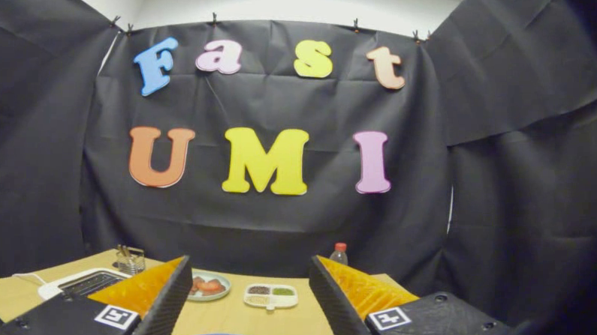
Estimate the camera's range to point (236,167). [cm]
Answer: roughly 100.7 centimetres
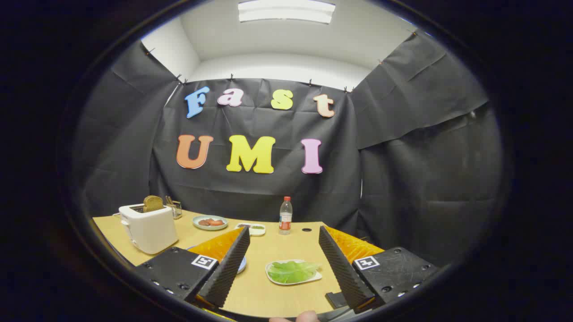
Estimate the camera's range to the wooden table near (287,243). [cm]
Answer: roughly 52.6 centimetres
